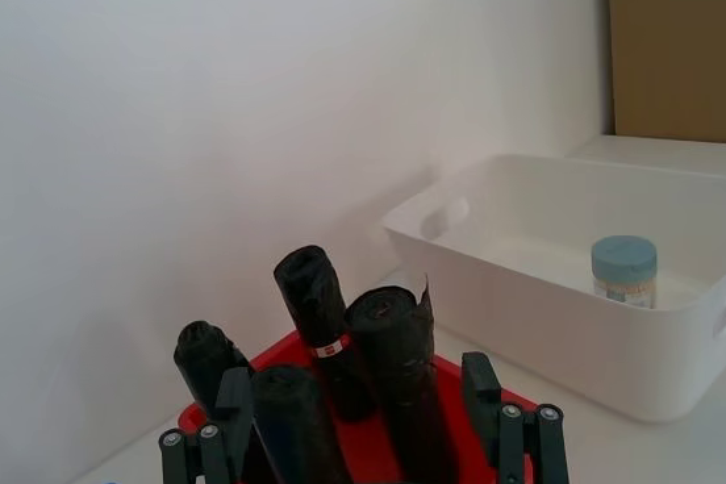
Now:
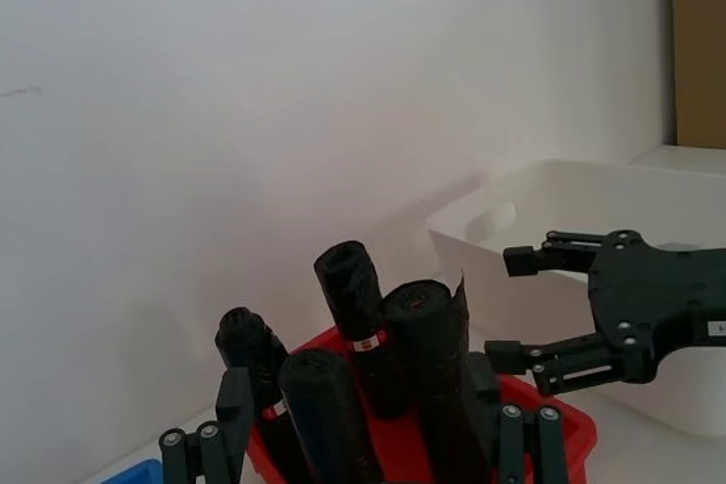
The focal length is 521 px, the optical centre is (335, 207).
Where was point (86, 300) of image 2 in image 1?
[28, 320]
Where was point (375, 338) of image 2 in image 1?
[338, 343]
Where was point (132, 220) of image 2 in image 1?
[76, 232]
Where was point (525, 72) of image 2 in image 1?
[473, 68]
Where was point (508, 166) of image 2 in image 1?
[459, 160]
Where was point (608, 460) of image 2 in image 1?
[569, 451]
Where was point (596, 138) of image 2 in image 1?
[541, 131]
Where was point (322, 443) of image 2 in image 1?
[293, 462]
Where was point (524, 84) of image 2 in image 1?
[472, 79]
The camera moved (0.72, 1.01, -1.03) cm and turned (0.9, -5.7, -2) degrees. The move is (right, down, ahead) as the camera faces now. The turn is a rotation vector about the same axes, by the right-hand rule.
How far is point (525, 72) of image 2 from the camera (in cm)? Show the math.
Same point in image 1: (473, 68)
Lens distortion: small
With the camera's turn undone = (473, 68) rotated by (-0.9, 5.7, 2) degrees = (534, 78)
Shift in x = 534 - 525 = 9 px, too small to triangulate
Estimated depth ≈ 66.9 cm
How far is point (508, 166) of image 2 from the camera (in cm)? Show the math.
Same point in image 1: (459, 160)
Lens distortion: small
With the camera's turn undone = (459, 160) rotated by (-0.9, 5.7, 2) degrees = (517, 172)
Shift in x = 517 - 508 = 9 px, too small to triangulate
Estimated depth ≈ 68.4 cm
